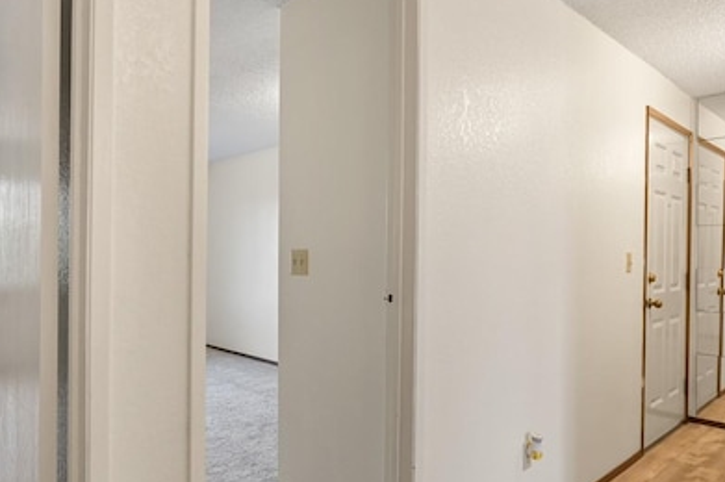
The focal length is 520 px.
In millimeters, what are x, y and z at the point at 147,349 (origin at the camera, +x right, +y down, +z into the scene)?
(-443, 223, 1011)

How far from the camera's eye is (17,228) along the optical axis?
3.45 ft

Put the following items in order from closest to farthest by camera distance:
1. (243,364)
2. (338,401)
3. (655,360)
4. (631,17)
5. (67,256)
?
(67,256)
(338,401)
(631,17)
(655,360)
(243,364)

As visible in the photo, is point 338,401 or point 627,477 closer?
point 338,401

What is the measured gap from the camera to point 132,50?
1001mm

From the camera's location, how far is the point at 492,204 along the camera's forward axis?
6.84 ft

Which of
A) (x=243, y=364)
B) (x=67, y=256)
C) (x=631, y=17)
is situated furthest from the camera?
(x=243, y=364)

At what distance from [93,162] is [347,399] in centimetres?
145

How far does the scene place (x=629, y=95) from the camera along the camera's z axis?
319cm

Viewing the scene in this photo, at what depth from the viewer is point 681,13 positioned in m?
2.77

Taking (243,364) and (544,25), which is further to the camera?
(243,364)

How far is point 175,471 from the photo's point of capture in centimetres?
104

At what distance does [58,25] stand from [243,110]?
333cm

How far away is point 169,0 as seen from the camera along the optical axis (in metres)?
1.06

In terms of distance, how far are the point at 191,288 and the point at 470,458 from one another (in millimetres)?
1343

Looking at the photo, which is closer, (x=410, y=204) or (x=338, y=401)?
(x=410, y=204)

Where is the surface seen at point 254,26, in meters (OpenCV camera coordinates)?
(-0.56, -1.08, 2.64)

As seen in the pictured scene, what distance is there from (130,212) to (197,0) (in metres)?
0.48

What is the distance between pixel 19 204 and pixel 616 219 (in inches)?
111

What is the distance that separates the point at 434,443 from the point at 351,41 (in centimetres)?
155

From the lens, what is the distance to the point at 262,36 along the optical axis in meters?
2.76

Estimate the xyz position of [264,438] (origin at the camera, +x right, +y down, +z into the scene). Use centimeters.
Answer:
(-65, 129, 330)

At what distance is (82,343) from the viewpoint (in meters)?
0.93
